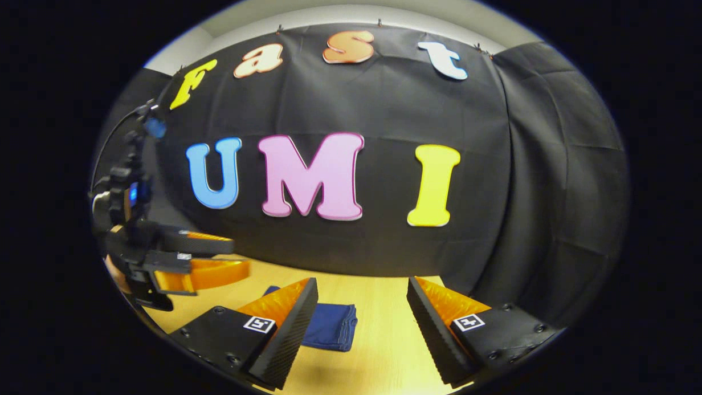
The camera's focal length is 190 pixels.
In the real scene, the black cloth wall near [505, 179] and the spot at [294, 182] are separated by 778 millimetres, point to point.
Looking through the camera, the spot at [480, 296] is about 516 millimetres away.
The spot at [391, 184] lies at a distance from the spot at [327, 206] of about 223 millimetres.
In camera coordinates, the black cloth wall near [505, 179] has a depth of 509 millimetres.
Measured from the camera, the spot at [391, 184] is 556 millimetres away.
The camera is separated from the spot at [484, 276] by 553 millimetres.
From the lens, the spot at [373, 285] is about 617 millimetres away.
